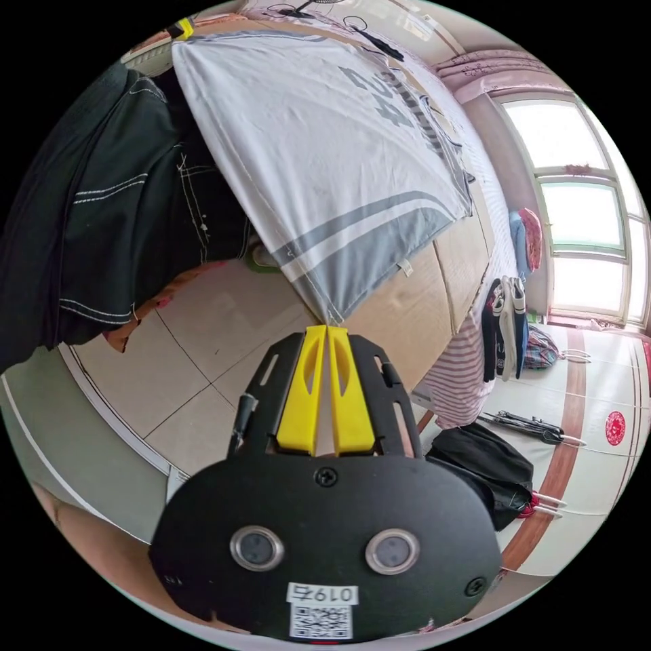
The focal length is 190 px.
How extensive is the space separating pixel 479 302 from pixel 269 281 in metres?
0.793

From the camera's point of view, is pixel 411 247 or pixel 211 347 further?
pixel 211 347

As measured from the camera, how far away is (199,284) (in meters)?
0.614

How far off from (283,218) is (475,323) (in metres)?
0.629

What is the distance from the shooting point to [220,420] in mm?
720

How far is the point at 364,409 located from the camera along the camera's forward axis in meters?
0.070

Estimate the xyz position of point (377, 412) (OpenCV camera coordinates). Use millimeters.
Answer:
(19, 31, 68)

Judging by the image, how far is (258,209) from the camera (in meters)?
0.140

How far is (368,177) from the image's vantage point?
0.199 m

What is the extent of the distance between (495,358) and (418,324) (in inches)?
24.02

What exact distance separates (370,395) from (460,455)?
173.4 centimetres

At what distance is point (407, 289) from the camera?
0.263 m

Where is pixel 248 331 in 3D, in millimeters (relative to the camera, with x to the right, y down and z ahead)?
(-327, -4, 743)

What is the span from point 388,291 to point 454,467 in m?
1.643

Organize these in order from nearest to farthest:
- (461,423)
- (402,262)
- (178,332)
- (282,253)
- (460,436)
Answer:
(282,253) → (402,262) → (178,332) → (461,423) → (460,436)

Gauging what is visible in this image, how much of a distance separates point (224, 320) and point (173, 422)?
51.6 cm

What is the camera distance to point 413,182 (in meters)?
0.247

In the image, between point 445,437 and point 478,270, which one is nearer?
point 478,270

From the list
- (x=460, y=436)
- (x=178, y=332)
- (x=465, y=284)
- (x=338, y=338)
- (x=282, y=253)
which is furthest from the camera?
(x=460, y=436)

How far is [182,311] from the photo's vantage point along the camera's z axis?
597 mm

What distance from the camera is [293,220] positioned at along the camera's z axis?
0.159 metres

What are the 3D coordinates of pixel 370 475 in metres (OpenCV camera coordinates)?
(0.012, 0.040, 0.044)

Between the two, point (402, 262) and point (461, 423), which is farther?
point (461, 423)
